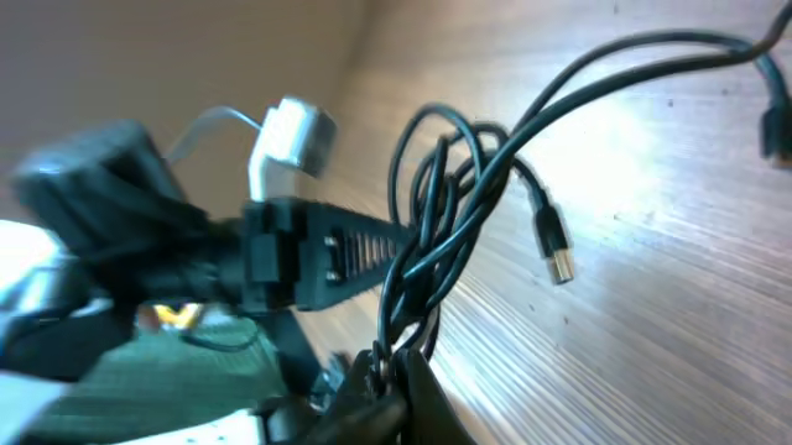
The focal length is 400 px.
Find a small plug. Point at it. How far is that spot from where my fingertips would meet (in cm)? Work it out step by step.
Where the fingertips would meet: pixel (391, 368), depth ≈ 9.5 cm
Small plug: pixel (776, 119), depth ≈ 26.4 cm
Forward = object depth - fingertip depth = 26.4 - 9.5 = 16.9 cm
Right of the fingertips ≈ 25.5 cm
Down from the fingertips ≈ -10.3 cm
Distance = sqrt(forward^2 + right^2 + down^2) = sqrt(16.9^2 + 25.5^2 + (-10.3)^2) = 32.3 cm
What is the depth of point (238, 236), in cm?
25.0
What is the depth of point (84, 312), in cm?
24.0
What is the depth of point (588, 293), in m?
0.348
